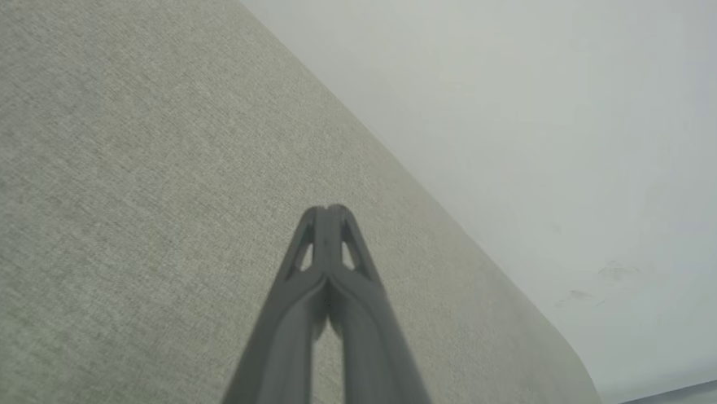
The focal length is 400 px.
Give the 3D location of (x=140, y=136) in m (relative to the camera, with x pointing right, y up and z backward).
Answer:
(-0.114, 0.034, -0.200)

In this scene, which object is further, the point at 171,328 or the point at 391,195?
the point at 391,195

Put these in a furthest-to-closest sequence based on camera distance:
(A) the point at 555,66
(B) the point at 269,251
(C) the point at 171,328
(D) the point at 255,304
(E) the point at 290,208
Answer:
1. (A) the point at 555,66
2. (E) the point at 290,208
3. (B) the point at 269,251
4. (D) the point at 255,304
5. (C) the point at 171,328

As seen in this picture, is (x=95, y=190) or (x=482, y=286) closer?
(x=95, y=190)

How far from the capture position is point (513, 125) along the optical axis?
66.4 cm

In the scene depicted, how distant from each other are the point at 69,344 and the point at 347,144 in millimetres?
273

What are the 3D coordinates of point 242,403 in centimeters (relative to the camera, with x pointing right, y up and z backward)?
(-1.7, -2.9, -5.8)

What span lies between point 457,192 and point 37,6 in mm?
673

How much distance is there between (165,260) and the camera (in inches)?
7.14

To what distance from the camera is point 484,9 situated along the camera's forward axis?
55.9 centimetres

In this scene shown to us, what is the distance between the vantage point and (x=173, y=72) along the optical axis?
242 mm

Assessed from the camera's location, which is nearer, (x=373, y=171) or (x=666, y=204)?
(x=373, y=171)

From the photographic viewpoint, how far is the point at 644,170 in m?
0.69

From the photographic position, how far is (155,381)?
0.16 m

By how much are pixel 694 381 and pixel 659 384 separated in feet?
0.28

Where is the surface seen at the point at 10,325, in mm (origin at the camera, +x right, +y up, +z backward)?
(-121, -43, -130)

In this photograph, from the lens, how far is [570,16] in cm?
55.4

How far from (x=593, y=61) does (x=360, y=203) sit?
18.95 inches

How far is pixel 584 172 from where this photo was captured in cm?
70.4

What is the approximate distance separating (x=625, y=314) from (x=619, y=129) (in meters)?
0.50

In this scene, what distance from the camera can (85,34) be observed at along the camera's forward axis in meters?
0.20

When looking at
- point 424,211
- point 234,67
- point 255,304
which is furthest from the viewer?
point 424,211

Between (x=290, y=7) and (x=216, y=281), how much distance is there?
1.670ft
